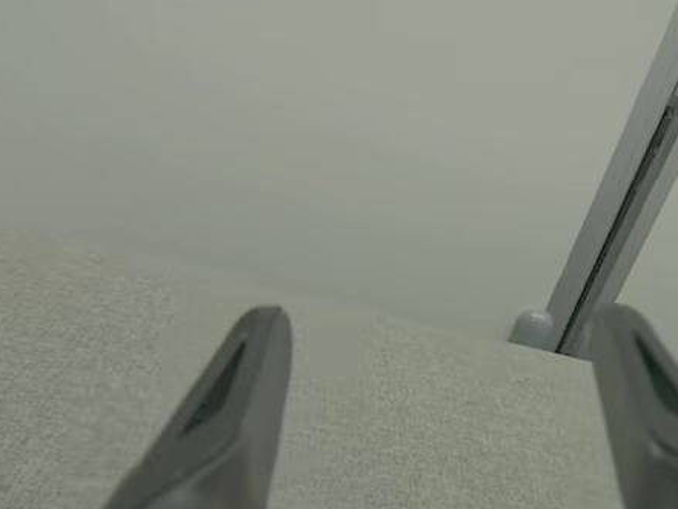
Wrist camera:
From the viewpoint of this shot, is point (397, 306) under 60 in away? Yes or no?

yes

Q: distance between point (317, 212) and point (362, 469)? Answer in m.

approx. 0.458 m

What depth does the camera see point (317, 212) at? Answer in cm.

approx. 73.5 cm

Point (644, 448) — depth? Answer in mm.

approx. 78 mm

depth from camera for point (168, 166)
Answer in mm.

approx. 729 mm

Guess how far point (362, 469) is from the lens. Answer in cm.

approx. 29.6 cm

